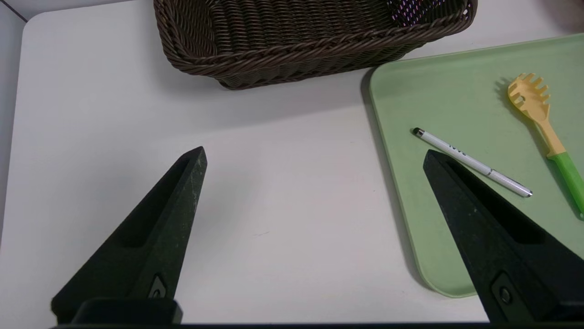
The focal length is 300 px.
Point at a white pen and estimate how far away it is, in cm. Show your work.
Pixel: (424, 135)
Edge pixels: (412, 129), (531, 195)
Size in the image = √((531 − 412)² + (195 − 129)²) = 136 px
Physical size ≈ 14.2 cm
Distance = focal length × physical size / size in the image = 300 × 14.2 / 136 = 31.3 cm
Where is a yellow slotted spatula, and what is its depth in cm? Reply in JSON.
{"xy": [528, 98], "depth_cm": 34.1}
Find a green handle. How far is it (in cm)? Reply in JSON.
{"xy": [562, 160], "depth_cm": 31.7}
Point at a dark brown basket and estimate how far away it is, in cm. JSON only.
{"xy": [250, 42], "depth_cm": 36.8}
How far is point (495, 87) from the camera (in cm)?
35.9
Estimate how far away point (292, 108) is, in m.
0.353
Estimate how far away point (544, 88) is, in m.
0.339
